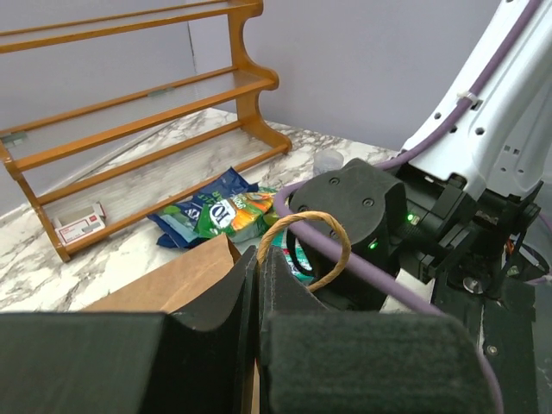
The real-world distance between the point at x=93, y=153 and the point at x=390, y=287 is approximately 76.0cm.
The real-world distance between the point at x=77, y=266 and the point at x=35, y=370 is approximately 58.1cm.
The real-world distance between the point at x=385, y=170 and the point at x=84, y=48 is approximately 69.5cm.
